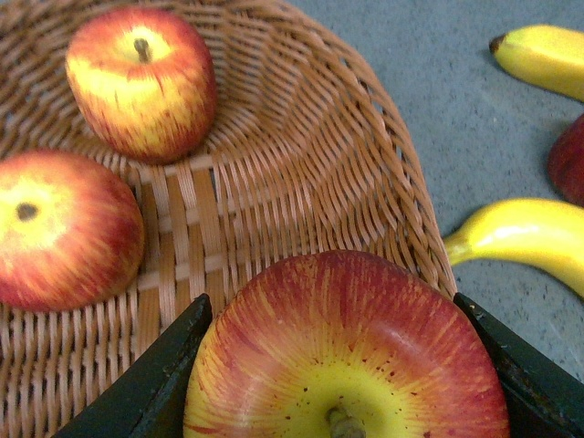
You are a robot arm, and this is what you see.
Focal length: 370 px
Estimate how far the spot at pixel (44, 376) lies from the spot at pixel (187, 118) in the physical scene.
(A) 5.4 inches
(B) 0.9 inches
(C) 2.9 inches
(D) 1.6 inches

A

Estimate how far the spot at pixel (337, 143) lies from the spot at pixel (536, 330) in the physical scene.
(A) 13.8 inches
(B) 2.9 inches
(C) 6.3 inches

C

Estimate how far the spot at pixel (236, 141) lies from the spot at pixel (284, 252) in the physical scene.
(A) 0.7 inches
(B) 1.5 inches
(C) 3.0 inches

C

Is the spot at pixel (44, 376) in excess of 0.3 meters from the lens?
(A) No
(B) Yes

A

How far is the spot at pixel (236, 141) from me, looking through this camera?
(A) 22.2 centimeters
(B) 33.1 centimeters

A

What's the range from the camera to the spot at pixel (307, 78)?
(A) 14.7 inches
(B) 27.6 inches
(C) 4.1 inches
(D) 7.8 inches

D

